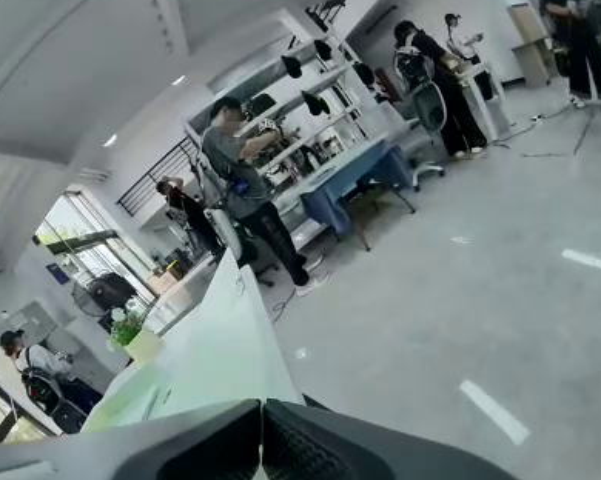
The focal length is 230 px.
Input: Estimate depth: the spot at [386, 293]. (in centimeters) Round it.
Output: ~137 cm
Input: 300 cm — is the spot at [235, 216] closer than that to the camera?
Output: Yes
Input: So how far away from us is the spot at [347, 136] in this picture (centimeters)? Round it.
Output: ~501 cm
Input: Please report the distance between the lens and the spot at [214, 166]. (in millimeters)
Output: ~1513 mm
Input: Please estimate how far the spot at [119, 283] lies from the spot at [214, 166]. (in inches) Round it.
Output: ~154 in
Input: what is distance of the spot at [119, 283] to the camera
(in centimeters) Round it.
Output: ~370 cm
